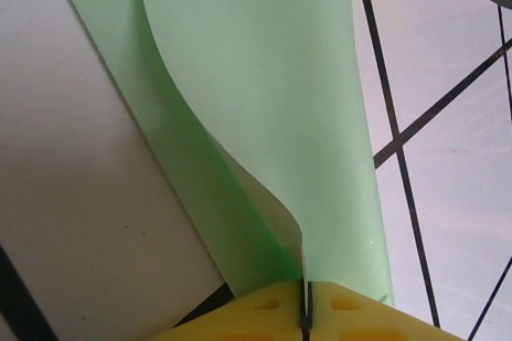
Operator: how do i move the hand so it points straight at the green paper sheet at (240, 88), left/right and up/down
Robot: Left 1.3 centimeters / up 4.4 centimeters
